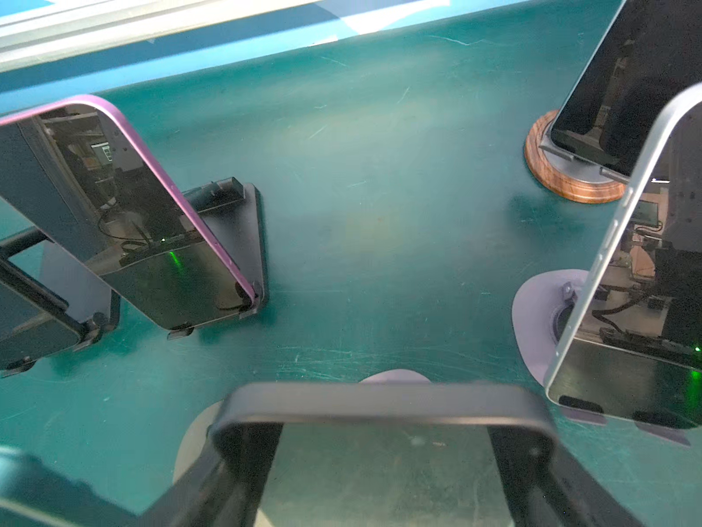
does the phone at 624,376 sit closer to the lens than point 47,312 does
(Y/N) Answer: Y
What's the range from the camera to point 518,460 (m)? Answer: about 0.084 m
Looking at this photo, what's the depth of point 206,385 (m)? Answer: about 0.239 m
